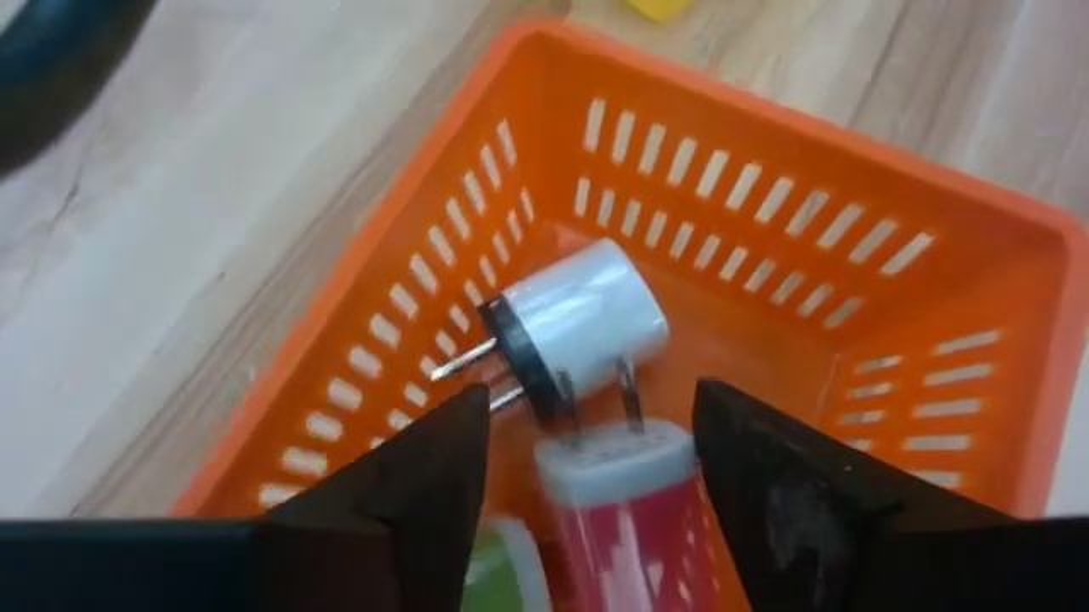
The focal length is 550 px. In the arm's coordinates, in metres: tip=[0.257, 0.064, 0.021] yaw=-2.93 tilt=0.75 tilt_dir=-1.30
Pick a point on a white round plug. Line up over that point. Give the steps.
White round plug: at (575, 323)
Where the gripper would land: (598, 418)
Offset right in the picture: about -0.003 m
Offset up in the picture: about 0.017 m
Picture right, in the arm's axes = (cos(yaw), sin(yaw)) = (cos(-2.93), sin(-2.93)) = (-0.978, -0.210)
Picture up, in the arm's axes = (-sin(yaw), cos(yaw)) = (0.210, -0.978)
Move = offset right * picture right + offset up * picture up = -0.003 * (-0.978, -0.210) + 0.017 * (0.210, -0.978) = (0.007, -0.016) m
New position = tip + move = (0.257, 0.064) + (0.007, -0.016) = (0.264, 0.048) m
Distance to move = sqrt(0.007^2 + (-0.016)^2) = 0.017 m
Already lined up (within 0.02 m)? 0.017 < 0.02, so yes
